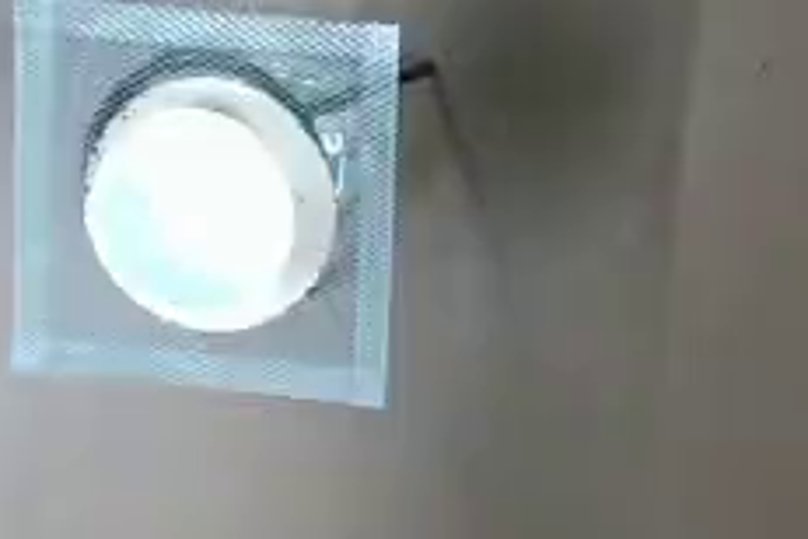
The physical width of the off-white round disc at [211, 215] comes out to 8 cm.
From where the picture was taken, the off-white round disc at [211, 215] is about 42 cm away.
